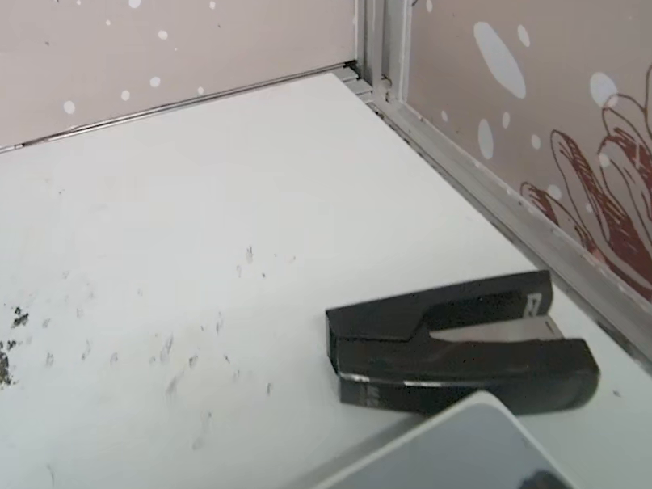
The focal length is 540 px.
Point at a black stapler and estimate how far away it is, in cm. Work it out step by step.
Position in the image: (410, 359)
Edges: (334, 369), (564, 338)
Size in pixels = √((564 − 334)² + (369 − 338)²) = 232 px
Real size ≈ 9.2 cm
Distance from the camera = focal length × real size / size in pixels = 540 × 9.2 / 232 = 21.4 cm
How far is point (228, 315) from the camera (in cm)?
28.5
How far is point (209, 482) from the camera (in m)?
0.218
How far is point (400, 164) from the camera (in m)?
0.376
